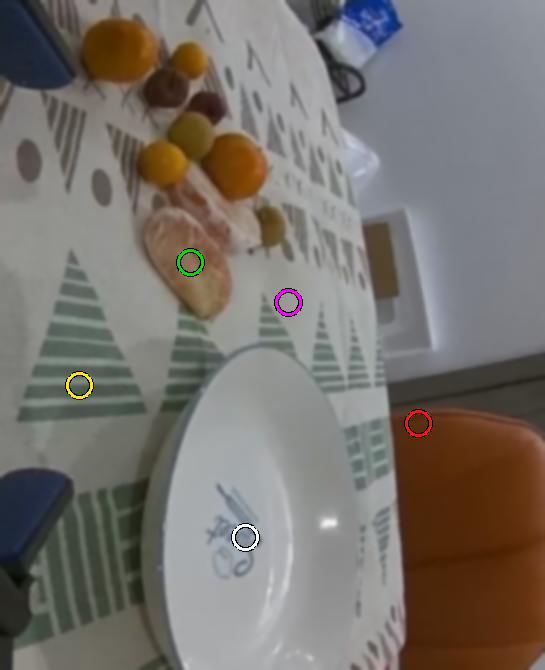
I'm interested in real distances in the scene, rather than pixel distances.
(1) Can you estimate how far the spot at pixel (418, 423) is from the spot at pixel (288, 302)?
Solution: approx. 403 mm
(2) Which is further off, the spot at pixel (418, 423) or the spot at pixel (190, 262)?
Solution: the spot at pixel (418, 423)
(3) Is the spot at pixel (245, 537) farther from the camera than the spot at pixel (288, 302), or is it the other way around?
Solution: the spot at pixel (288, 302)
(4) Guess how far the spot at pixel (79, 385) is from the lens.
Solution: approx. 238 mm
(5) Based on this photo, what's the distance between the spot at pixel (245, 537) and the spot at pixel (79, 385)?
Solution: approx. 142 mm
